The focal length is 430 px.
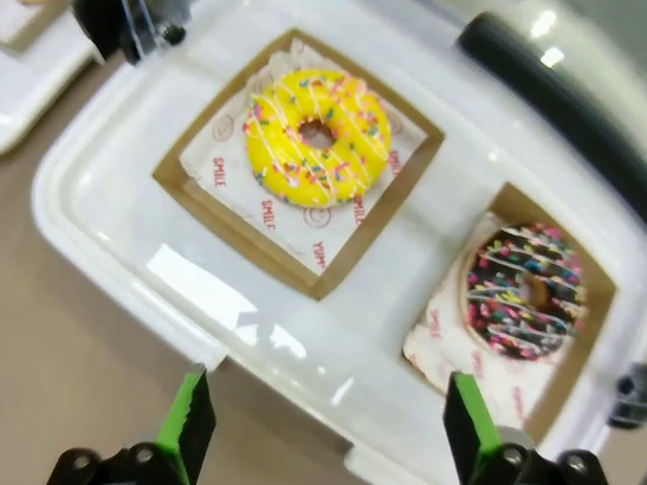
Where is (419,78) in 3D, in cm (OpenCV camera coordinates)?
(7.4, -12.7, 31.0)

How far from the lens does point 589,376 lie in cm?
29.1

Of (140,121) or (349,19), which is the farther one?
(349,19)

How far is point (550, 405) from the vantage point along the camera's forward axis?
26.8 centimetres

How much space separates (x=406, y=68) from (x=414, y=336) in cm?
20.0

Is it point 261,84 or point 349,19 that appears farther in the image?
point 349,19

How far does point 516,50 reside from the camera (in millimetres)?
95

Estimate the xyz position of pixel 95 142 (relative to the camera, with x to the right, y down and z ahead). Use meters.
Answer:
(-0.154, -0.069, 0.258)

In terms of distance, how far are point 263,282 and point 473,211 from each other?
15.7 cm

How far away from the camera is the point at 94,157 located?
26.2 cm

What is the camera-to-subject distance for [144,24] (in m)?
0.229

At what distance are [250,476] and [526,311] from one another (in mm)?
213

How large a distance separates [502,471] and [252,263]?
0.213 meters

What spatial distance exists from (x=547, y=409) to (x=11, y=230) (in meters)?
0.413

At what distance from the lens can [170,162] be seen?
0.252 metres

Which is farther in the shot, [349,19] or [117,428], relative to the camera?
[349,19]

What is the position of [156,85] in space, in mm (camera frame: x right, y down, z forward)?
(-117, -112, 274)

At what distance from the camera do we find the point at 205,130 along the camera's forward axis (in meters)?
0.266

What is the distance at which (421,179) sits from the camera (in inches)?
11.66

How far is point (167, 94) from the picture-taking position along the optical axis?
276mm

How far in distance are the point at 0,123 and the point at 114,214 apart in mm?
131
